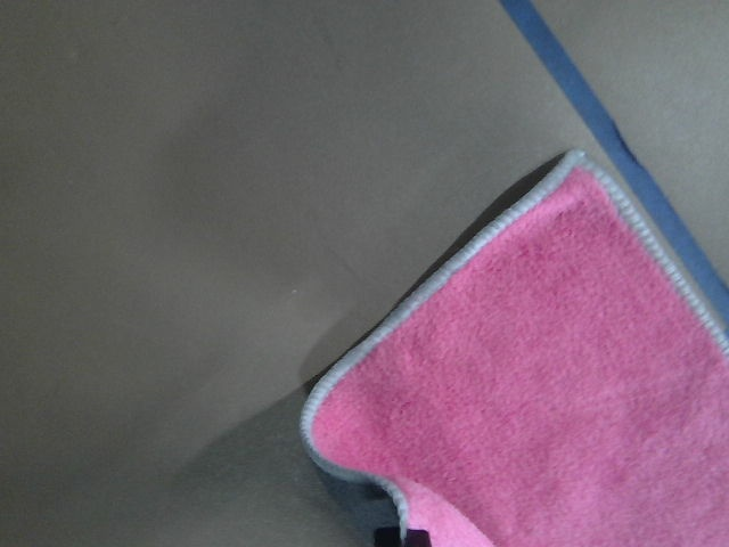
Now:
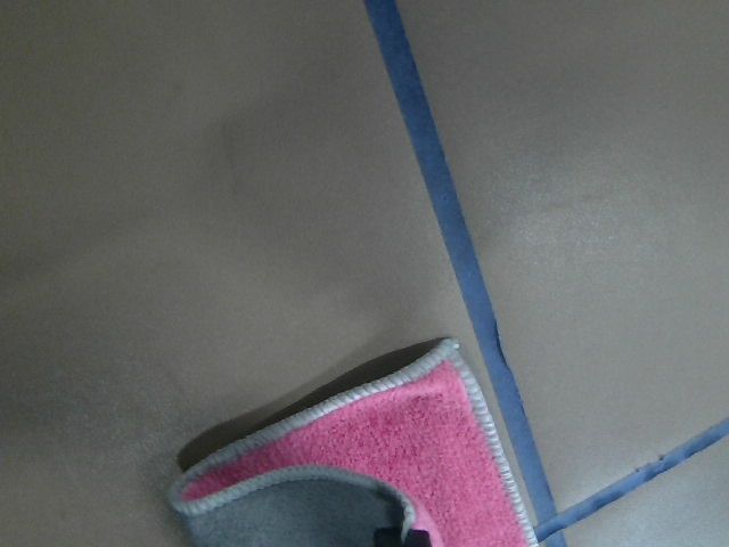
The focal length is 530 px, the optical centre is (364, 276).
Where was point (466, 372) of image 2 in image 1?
[599, 172]
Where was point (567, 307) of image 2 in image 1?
[682, 87]
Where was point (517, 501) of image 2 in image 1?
[696, 304]
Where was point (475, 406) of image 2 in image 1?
[620, 207]
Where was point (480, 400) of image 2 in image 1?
[622, 199]
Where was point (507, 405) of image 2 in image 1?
[652, 205]
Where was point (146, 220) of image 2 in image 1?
[271, 112]
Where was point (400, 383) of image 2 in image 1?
[539, 199]
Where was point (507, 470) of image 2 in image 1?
[674, 270]
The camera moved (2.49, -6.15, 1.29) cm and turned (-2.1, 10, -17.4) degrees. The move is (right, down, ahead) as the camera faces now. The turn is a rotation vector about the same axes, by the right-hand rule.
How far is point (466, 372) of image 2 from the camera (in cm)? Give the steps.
Same point in image 1: (599, 172)
Lens distortion: small
Without the rotation = (599, 172) rotated by (2.1, -10, 17.4) degrees = (519, 217)
Disparity in y = 217 - 372 = -155 px
Pixels from centre = 217 - 276 = -59 px
Depth = (focal length * move down - pixels from centre * move ahead) / disparity = (530 * (-6.15) - (-59) * 1.29) / (-155) = (-3259.5 - (-76.11)) / (-155) = -3183.39 / (-155) = 20.5 cm
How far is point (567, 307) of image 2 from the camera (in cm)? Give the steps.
Same point in image 1: (682, 87)
Lens distortion: small
Without the rotation = (682, 87) rotated by (2.1, -10, 17.4) degrees = (610, 166)
Disparity in y = 166 - 307 = -141 px
Pixels from centre = 166 - 276 = -110 px
Depth = (focal length * move down - pixels from centre * move ahead) / disparity = (530 * (-6.15) - (-110) * 1.29) / (-141) = (-3259.5 - (-141.9)) / (-141) = -3117.6 / (-141) = 22.1 cm
